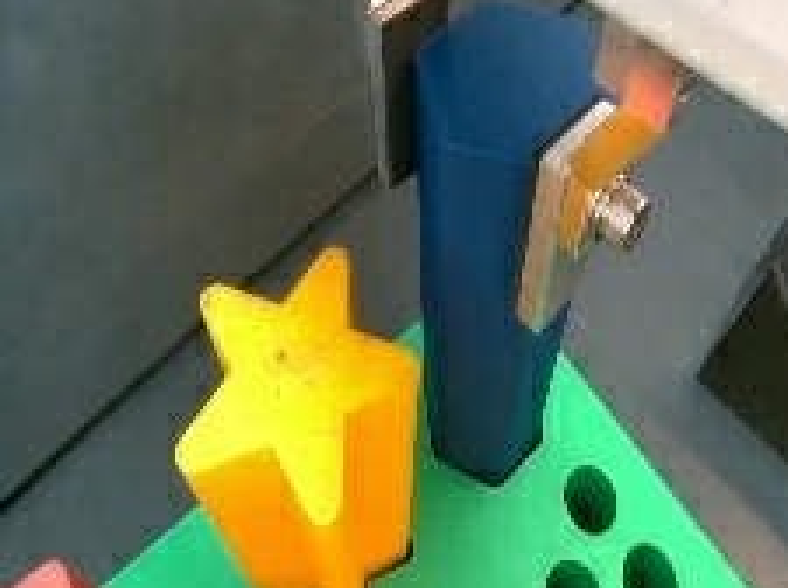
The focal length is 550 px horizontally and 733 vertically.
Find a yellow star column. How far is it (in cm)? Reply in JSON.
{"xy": [302, 456], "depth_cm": 11.5}
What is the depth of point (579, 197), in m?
0.11
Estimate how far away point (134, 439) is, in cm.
26.9
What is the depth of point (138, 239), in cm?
26.5
